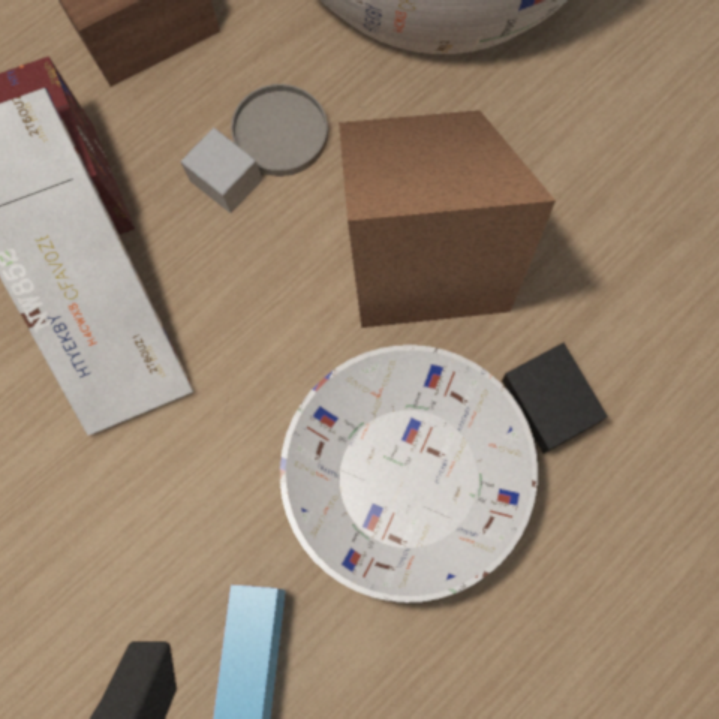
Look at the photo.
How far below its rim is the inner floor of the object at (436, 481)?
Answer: around 0.04 m
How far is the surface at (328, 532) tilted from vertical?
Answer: around 36 deg
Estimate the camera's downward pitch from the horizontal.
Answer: around 76 deg
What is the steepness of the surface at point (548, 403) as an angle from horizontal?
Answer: around 0 deg
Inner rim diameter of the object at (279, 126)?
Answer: around 0.06 m
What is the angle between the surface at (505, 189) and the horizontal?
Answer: around 50 deg
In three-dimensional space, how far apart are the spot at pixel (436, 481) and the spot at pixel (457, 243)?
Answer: around 0.16 m
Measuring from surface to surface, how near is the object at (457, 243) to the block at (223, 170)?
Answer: around 0.05 m
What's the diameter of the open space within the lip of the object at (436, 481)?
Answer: around 0.13 m
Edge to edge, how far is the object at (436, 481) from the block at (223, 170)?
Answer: around 0.13 m
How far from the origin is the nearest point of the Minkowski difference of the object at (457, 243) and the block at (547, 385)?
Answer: around 0.03 m
